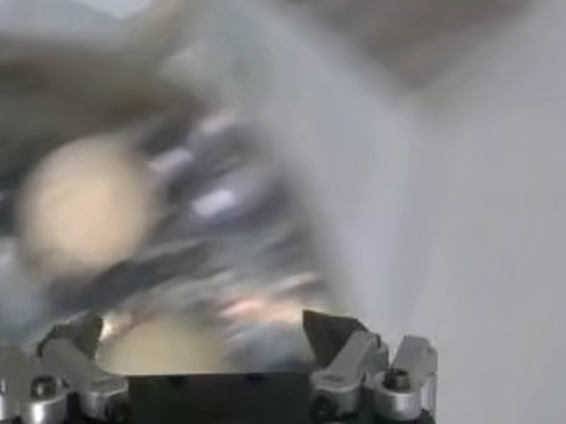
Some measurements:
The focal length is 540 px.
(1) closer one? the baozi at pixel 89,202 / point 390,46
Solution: baozi at pixel 89,202
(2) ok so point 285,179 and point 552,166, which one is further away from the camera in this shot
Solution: point 552,166
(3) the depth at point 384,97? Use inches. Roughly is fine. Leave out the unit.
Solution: 30
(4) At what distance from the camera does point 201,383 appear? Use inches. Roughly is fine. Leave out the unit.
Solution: 6
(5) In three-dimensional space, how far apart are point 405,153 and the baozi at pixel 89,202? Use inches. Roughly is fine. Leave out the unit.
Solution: 21
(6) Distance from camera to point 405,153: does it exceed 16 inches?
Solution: Yes.
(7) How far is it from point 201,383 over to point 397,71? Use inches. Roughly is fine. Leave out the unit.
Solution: 29
